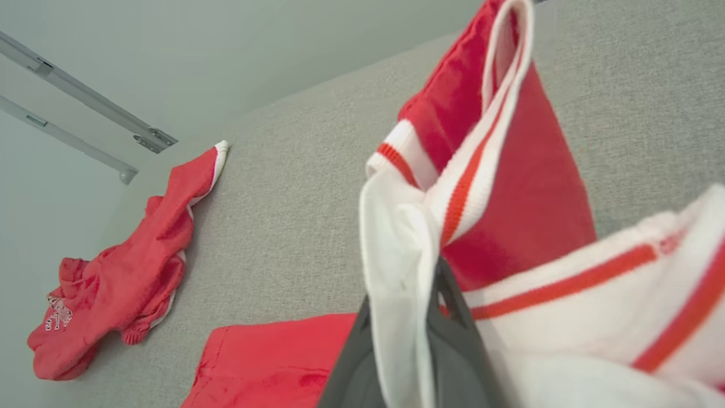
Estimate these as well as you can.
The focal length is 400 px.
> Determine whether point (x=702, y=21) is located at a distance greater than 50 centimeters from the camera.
no
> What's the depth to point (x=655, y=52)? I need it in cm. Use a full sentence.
Looking through the camera, point (x=655, y=52) is about 25.4 centimeters away.
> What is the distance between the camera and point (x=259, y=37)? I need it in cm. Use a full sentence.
The image puts point (x=259, y=37) at a depth of 80.7 centimeters.
